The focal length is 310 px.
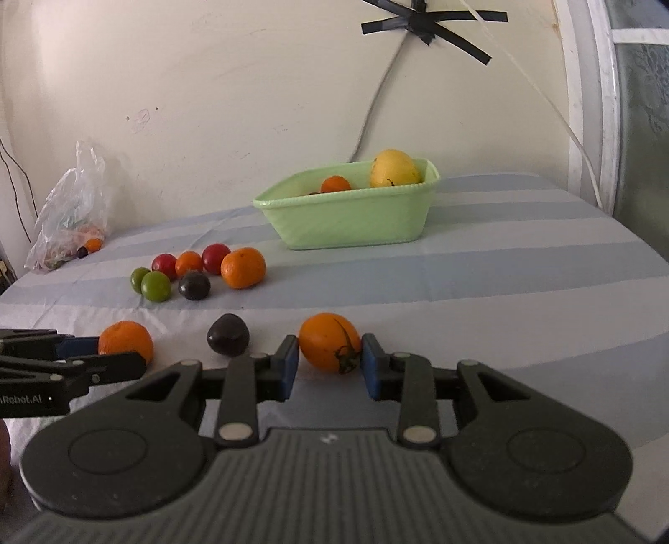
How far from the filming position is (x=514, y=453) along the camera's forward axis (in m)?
0.046

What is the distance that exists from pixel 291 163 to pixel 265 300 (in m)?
0.318

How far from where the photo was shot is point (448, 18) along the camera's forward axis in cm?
31.7

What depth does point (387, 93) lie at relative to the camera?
401mm

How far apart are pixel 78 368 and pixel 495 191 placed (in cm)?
44.6

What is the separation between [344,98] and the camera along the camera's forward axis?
414 mm

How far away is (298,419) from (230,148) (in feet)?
1.518

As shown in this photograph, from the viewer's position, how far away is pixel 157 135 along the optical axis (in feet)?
1.549

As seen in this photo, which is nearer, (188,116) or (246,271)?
(246,271)

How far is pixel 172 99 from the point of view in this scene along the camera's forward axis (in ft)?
1.424

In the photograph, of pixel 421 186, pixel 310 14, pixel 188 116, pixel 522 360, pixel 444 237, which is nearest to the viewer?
pixel 522 360

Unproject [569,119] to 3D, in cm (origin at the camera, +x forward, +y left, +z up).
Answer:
(35.6, -40.1, 25.2)

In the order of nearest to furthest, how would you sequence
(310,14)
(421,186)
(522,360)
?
(522,360) < (421,186) < (310,14)

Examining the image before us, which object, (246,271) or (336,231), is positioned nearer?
(246,271)

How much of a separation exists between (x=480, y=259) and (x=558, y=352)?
0.106m

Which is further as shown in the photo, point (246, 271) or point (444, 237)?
point (444, 237)

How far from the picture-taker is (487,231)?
25.9 centimetres

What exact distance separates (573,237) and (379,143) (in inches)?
12.42

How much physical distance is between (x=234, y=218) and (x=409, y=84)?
0.331 meters

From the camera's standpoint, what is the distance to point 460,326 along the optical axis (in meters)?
0.166

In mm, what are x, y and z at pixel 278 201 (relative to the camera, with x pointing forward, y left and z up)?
(255, 42, 58)

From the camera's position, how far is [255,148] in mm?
472

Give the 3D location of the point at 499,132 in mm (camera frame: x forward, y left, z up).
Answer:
(401, -269, 217)
